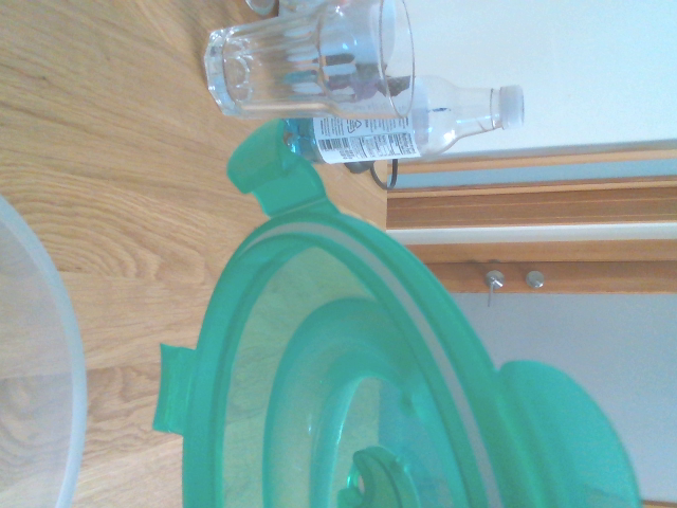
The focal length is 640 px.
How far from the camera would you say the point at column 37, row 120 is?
319 mm.
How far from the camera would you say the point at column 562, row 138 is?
1092 mm.
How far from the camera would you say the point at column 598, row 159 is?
1196 mm.
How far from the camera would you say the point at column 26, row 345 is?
305 mm.
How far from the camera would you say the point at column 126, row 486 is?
370 mm.
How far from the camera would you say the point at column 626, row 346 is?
2555 mm.
